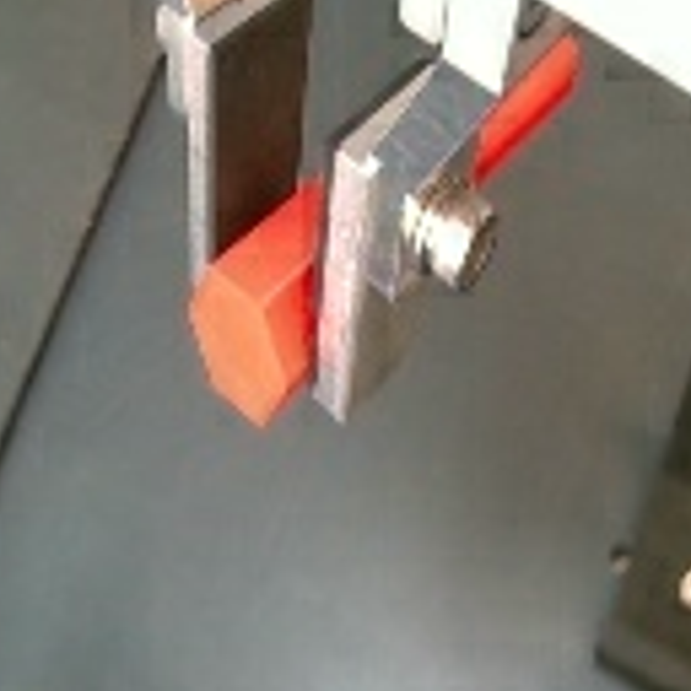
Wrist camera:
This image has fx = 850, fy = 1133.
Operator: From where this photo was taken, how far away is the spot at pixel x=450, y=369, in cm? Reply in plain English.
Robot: The depth at the spot at pixel x=450, y=369 is 35.3 cm.
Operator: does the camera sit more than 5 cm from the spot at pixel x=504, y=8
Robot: Yes
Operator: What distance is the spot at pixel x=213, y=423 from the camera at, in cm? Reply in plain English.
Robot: The estimated depth of the spot at pixel x=213, y=423 from the camera is 37.4 cm.
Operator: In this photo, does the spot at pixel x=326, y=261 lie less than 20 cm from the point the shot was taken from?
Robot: Yes
